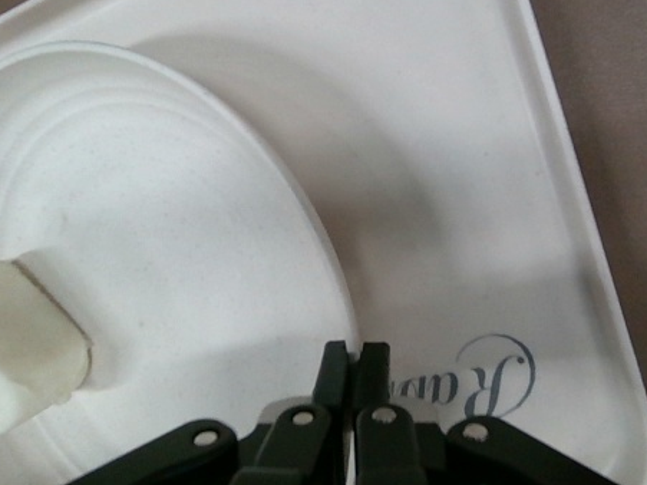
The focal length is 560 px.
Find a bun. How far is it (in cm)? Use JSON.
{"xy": [2, 347], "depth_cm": 19.6}
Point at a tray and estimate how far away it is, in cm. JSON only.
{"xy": [477, 111], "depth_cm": 17.0}
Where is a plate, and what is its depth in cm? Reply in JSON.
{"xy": [188, 210], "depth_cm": 18.0}
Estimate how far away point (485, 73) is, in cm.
16.8
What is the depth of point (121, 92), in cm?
16.8
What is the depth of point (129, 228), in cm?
18.9
